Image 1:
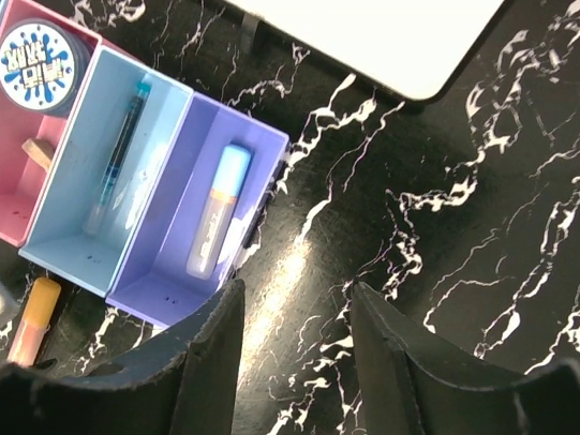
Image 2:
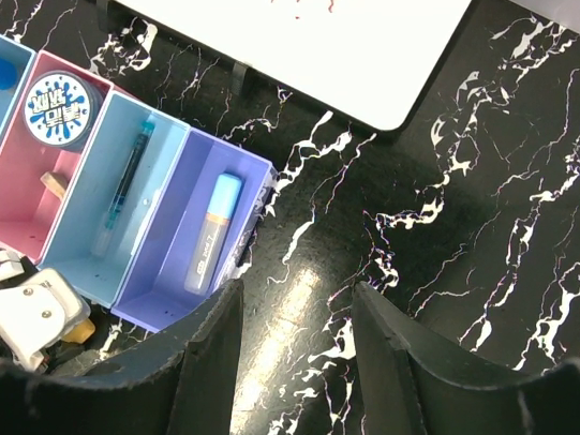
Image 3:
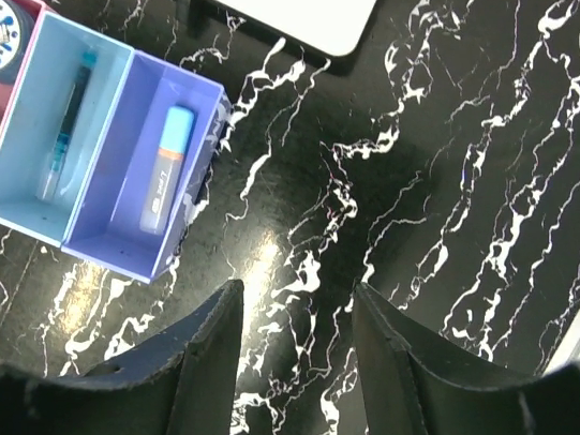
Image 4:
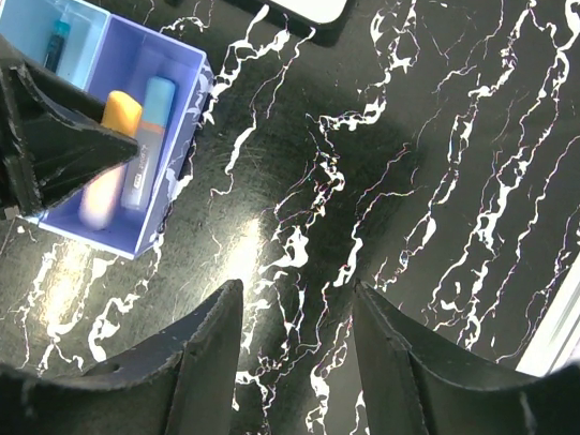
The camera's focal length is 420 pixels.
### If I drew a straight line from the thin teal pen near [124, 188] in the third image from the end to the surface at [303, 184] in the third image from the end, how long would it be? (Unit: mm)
177

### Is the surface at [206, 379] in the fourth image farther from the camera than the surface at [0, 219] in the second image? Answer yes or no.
No

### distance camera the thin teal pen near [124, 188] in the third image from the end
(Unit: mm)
418

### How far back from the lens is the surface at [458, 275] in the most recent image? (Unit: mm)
408

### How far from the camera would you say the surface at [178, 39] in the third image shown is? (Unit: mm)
398

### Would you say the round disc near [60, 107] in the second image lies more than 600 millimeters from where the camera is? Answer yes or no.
No

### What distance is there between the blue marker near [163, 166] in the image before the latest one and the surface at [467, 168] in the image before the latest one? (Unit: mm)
285

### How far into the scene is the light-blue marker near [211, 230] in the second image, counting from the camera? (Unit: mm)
396

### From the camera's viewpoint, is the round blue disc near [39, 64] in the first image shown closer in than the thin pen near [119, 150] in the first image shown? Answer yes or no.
Yes

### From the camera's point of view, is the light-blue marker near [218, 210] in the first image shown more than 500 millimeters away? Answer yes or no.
No

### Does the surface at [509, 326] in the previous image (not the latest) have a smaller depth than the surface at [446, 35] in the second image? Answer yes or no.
No

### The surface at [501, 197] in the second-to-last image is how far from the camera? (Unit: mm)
399

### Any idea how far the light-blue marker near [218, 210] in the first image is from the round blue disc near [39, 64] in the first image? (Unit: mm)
165

